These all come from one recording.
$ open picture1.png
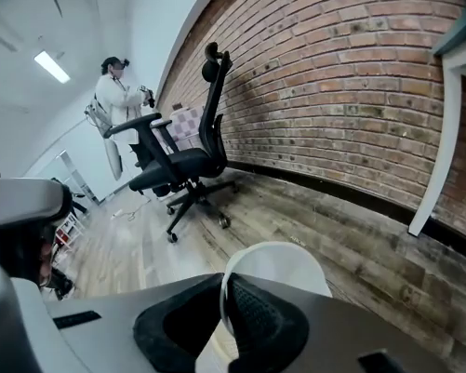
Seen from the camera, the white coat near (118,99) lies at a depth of 891mm.
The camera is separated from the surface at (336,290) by 363mm.
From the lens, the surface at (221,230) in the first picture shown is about 840mm away.
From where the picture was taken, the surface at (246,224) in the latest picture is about 821mm away.
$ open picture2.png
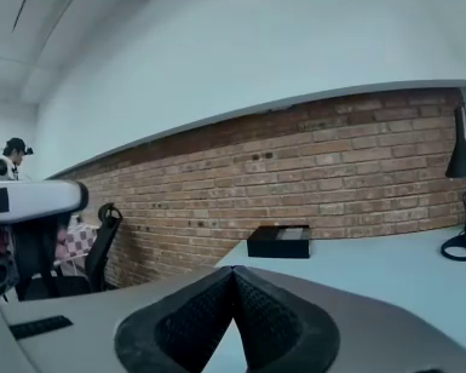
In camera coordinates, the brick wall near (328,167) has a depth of 795mm.
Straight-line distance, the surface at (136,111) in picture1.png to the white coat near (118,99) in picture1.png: 192mm.
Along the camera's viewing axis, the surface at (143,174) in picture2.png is 1305mm out.
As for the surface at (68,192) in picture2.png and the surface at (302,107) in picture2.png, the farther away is the surface at (302,107) in picture2.png.
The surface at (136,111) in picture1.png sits 1065mm from the camera.
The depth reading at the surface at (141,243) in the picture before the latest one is 966mm.
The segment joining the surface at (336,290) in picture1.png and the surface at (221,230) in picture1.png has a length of 674mm.
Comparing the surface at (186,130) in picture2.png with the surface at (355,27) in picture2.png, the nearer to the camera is the surface at (355,27) in picture2.png.
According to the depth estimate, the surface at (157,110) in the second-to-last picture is 3103mm from the camera.
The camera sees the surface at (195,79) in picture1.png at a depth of 1289mm.
